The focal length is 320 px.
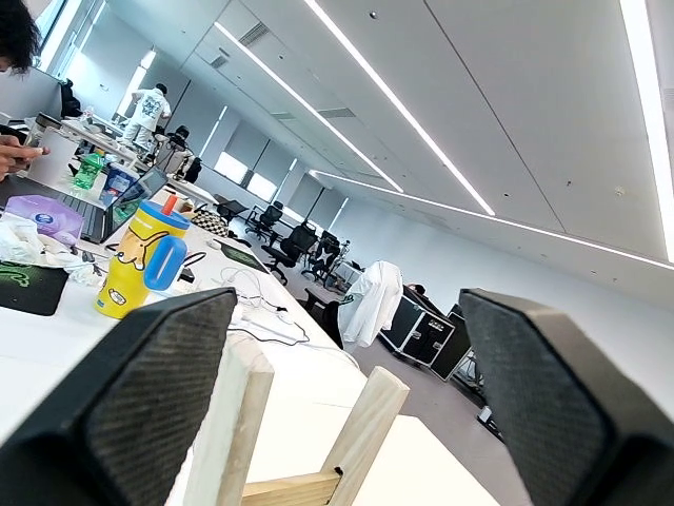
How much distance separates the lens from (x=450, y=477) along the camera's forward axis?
2.247 ft

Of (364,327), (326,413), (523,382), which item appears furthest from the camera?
(364,327)

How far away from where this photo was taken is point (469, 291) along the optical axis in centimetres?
9.0

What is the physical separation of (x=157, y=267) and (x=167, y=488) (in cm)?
55.7

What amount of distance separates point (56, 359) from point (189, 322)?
48.8cm

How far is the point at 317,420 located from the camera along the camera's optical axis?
61.3cm

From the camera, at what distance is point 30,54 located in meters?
0.73

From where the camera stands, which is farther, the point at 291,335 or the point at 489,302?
the point at 291,335

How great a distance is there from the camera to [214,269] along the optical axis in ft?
3.79

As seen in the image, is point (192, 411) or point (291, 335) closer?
point (192, 411)

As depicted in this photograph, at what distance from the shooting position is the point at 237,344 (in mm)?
171

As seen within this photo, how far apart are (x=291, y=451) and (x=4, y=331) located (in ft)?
1.36

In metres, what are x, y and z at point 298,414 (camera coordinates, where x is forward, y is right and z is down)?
(0.595, -0.085, 0.258)

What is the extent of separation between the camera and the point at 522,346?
0.216 ft

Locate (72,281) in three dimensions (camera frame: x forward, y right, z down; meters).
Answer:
(0.595, -0.507, 0.010)

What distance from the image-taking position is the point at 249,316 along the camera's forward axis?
915 millimetres

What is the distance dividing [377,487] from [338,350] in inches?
21.57

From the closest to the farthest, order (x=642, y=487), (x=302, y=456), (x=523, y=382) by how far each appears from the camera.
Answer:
(x=642, y=487) < (x=523, y=382) < (x=302, y=456)

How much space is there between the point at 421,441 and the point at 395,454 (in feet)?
0.50

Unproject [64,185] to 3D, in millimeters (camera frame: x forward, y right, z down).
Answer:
(1081, -948, -310)

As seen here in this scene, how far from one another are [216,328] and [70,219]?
0.79 m

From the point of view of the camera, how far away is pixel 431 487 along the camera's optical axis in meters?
0.61

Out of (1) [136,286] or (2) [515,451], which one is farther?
(1) [136,286]
